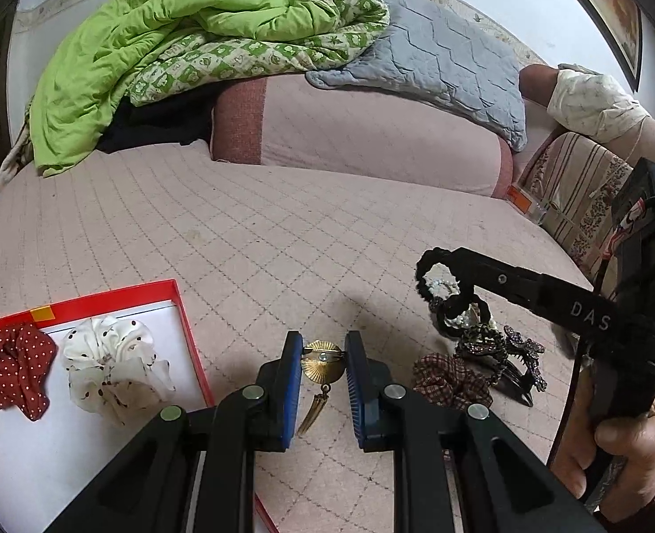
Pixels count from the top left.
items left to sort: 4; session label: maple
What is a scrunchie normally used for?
Tying back hair
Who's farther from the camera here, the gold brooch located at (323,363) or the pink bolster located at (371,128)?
The pink bolster is the more distant one.
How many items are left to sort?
4 items
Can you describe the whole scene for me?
A black gripper holds a round gold-coloured ornament with a dangling tassel over a pale, diamond-patterned padded surface. Hair accessories lie on both sides, some of them in a red-rimmed tray on the left and others near a hand holding a black device on the right. Cushions and a bright green blanket are piled at the back.
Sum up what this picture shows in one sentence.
A two-jawed black gripper is holding a small gold-coloured ornament above a cushioned surface scattered with hair accessories.
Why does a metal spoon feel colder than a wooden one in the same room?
Metal conducts heat away from your hand faster than wood does.
